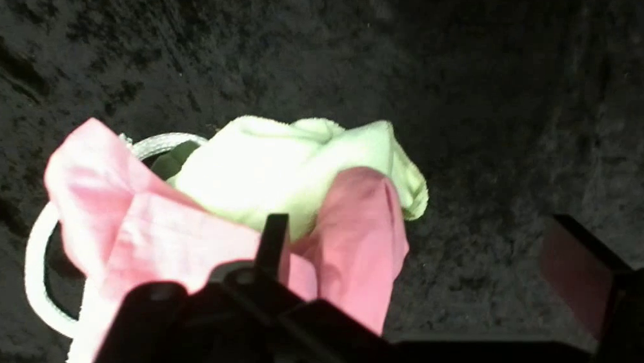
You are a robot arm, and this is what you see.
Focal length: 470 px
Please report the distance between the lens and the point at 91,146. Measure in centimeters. approx. 25cm
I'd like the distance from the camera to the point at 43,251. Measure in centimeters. approx. 39cm
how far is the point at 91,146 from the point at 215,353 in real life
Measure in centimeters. approx. 17cm
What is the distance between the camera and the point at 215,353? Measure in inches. approx. 5in
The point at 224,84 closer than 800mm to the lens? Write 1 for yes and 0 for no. 1
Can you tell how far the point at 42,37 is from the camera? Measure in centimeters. approx. 35cm
